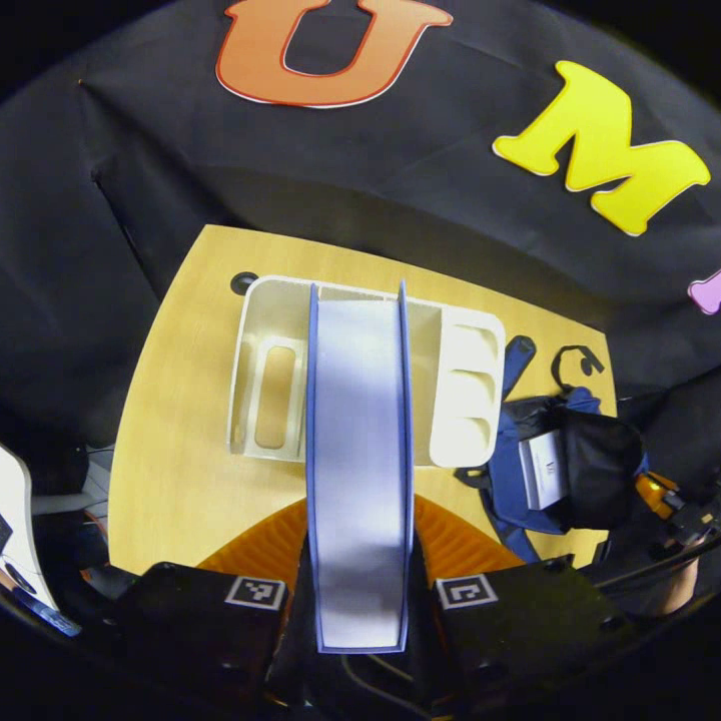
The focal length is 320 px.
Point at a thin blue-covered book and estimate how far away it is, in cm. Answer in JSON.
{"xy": [361, 451], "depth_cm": 11.1}
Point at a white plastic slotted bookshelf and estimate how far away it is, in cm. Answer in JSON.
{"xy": [468, 386], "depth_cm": 38.6}
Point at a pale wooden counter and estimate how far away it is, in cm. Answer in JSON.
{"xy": [177, 471], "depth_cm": 38.4}
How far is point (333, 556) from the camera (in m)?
0.10
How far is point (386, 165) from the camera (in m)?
0.40
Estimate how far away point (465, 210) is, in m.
0.46
